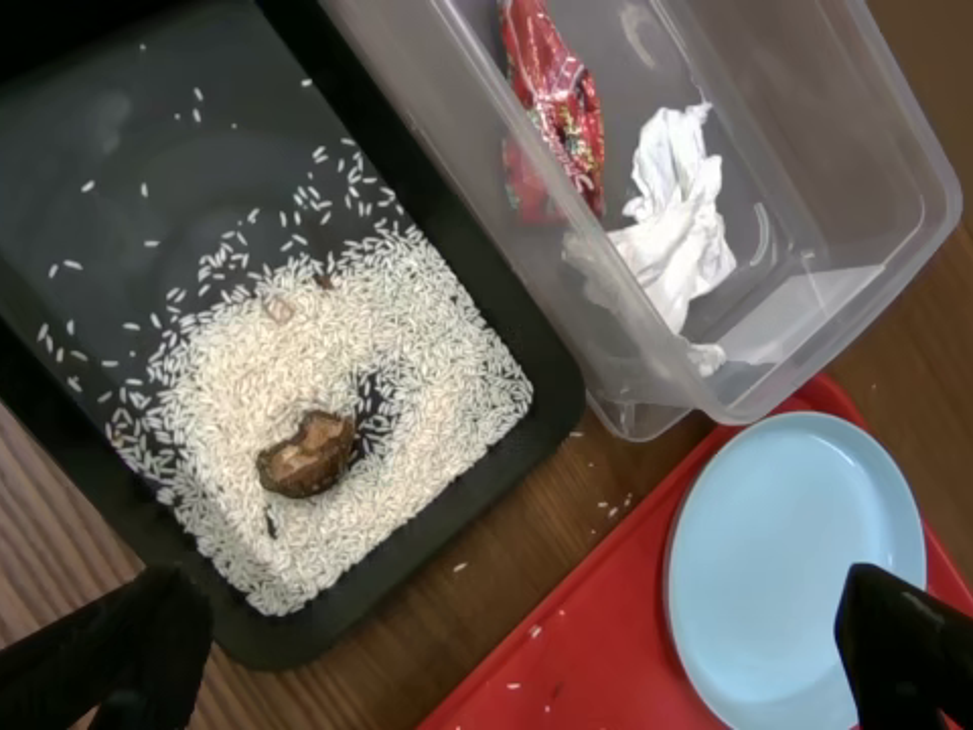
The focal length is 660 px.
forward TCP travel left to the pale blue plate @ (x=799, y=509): 9.7 in.
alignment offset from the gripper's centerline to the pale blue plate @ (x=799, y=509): 6.5 in to the right and 7.0 in down.
